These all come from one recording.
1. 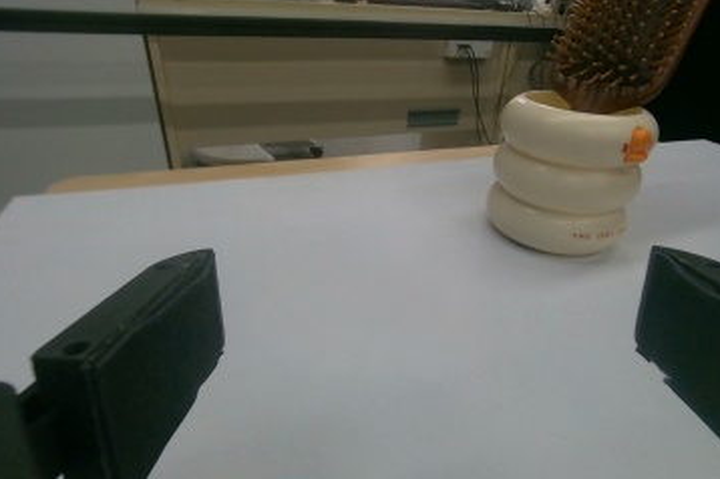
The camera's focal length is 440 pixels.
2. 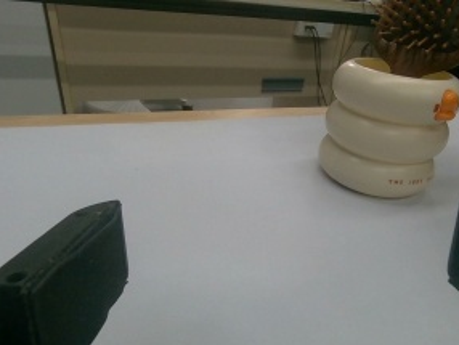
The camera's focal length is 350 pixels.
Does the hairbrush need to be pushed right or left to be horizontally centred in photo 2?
left
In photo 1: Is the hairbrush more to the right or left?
right
